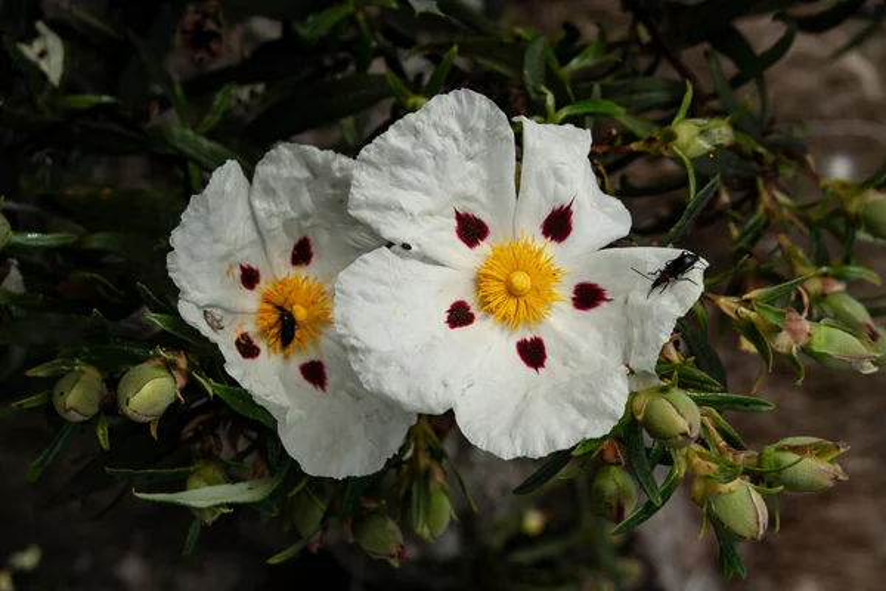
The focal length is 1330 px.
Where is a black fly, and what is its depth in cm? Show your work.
Position in the image: (672, 271)
Endpoints: (647, 294), (700, 257)
Apparent size = √((700 - 647)² + (294 - 257)²) = 65 px
Real size ≈ 1.2 cm
Depth = focal length × real size / apparent size = 1330 × 1.2 / 65 = 24.6 cm
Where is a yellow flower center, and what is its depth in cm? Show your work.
Position in the image: (519, 282)
Endpoints: (511, 328), (527, 238)
Apparent size = √((527 - 511)² + (328 - 238)²) = 91 px
Real size ≈ 1.9 cm
Depth = focal length × real size / apparent size = 1330 × 1.9 / 91 = 27.8 cm
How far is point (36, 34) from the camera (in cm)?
35.3
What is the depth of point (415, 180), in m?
0.264
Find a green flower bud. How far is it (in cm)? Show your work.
Position in the image: (804, 464)
Endpoints: (759, 463), (842, 467)
Apparent size = √((842 - 759)² + (467 - 463)²) = 83 px
Real size ≈ 1.6 cm
Depth = focal length × real size / apparent size = 1330 × 1.6 / 83 = 25.6 cm
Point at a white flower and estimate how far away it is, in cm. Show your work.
Position in the image: (501, 279)
Endpoints: (392, 126), (610, 427)
Apparent size = √((610 - 392)² + (427 - 126)²) = 372 px
Real size ≈ 7.4 cm
Depth = focal length × real size / apparent size = 1330 × 7.4 / 372 = 26.5 cm
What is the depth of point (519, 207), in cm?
27.1
